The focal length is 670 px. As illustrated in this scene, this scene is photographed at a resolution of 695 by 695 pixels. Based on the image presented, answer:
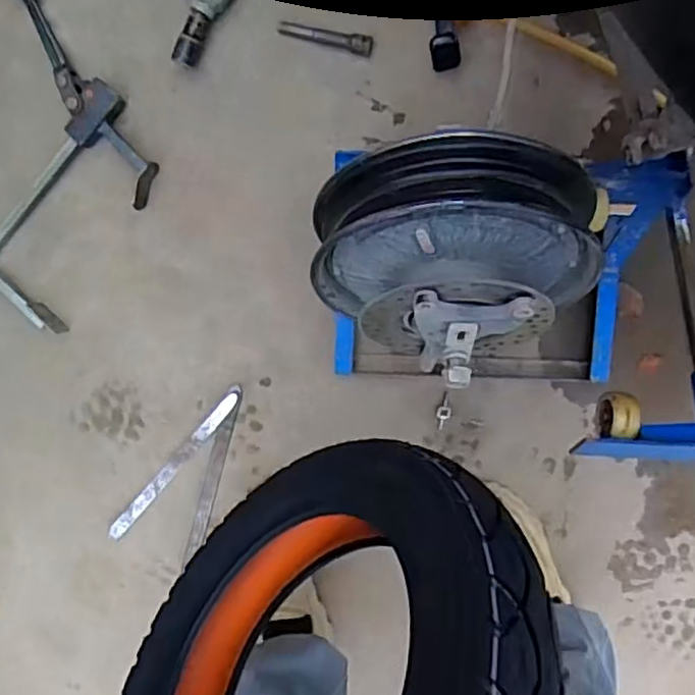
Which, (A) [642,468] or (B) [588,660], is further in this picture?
(A) [642,468]

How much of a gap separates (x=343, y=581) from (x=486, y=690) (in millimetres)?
694

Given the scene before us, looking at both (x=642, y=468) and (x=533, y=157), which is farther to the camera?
(x=642, y=468)

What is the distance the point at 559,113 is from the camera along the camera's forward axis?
2.863ft

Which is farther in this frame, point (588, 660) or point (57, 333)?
point (57, 333)

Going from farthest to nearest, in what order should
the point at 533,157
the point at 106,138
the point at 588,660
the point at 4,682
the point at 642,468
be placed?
the point at 4,682
the point at 642,468
the point at 106,138
the point at 588,660
the point at 533,157

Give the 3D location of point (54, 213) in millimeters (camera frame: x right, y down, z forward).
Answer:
(-396, -181, 903)

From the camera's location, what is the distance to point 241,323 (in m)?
0.926

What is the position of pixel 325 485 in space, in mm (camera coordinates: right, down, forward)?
(-19, 117, 564)

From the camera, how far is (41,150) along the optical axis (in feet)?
2.958

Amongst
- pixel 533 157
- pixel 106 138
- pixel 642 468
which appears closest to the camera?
pixel 533 157

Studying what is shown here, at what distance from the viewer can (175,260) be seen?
3.001 ft

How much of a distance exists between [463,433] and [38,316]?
61.2 centimetres

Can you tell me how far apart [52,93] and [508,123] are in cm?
60.1

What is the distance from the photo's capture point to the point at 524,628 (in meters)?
0.377

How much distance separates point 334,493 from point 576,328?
511mm

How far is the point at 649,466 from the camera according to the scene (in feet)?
3.138

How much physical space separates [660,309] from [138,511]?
0.803 metres

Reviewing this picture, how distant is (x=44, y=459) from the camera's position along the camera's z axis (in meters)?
0.958

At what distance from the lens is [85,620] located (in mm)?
1022

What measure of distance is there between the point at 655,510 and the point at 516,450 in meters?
0.223

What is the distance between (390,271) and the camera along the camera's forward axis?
0.621m

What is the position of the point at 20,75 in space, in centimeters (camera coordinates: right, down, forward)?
(-42.7, -35.5, 87.3)
